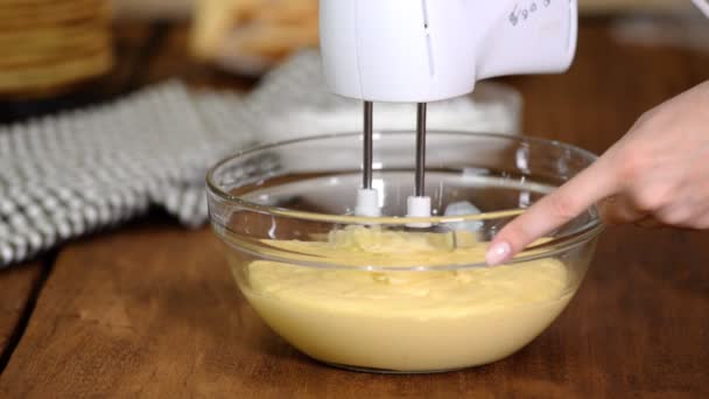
I'd like the real length of the clear glass mixing bowl near <393, 258>, please.
A. 142 mm B. 219 mm
B

What is the maximum extent of the bowl rim?
A. 455 mm B. 229 mm
B

